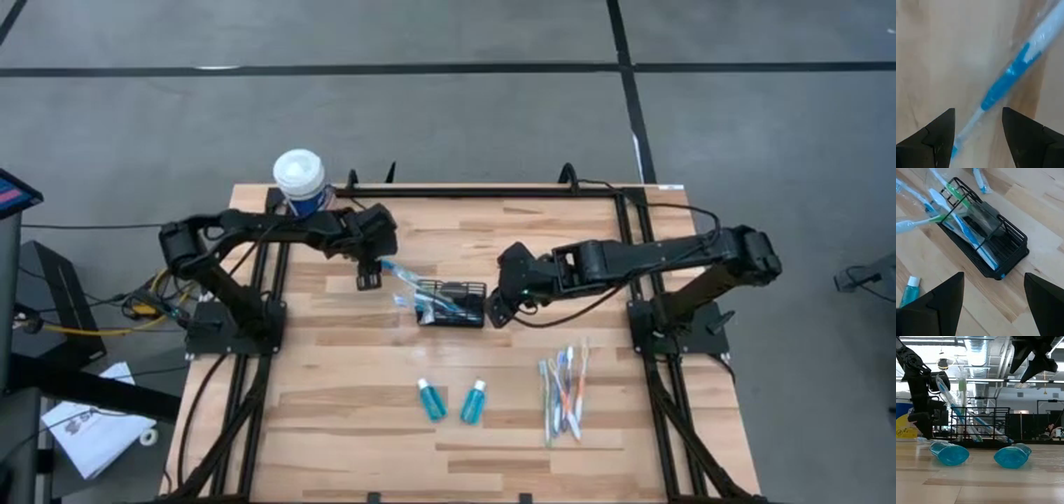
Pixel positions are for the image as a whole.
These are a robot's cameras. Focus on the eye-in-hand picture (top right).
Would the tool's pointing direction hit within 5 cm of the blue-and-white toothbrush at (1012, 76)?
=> yes
